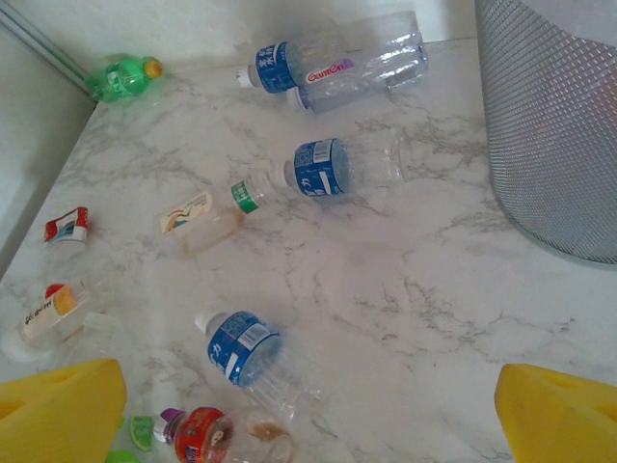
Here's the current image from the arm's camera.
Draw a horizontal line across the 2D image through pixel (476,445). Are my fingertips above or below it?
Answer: above
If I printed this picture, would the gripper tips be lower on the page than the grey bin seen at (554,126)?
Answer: yes
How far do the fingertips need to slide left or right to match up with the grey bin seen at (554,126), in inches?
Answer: right by 5.5
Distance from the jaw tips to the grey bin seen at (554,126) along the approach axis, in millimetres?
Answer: 154
